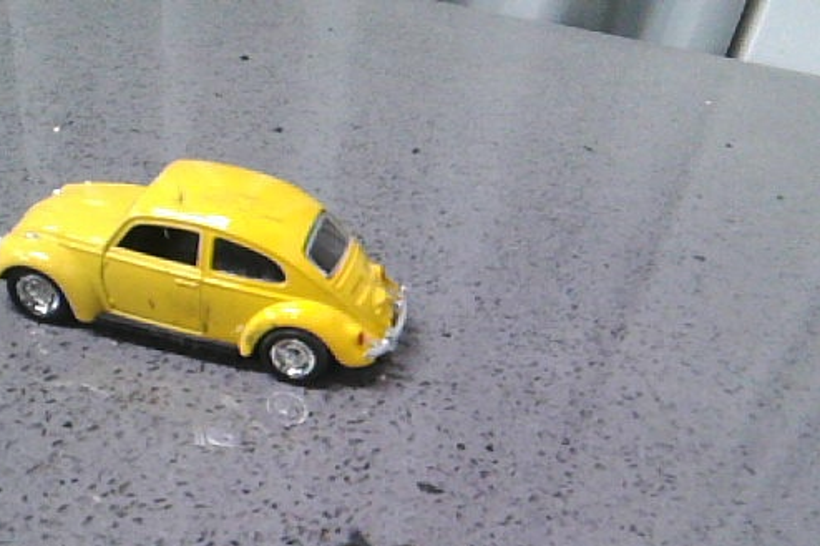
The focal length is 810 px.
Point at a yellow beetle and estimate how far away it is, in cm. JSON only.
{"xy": [218, 253], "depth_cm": 19.9}
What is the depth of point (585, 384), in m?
0.233
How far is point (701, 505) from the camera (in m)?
0.200
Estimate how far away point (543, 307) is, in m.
0.264
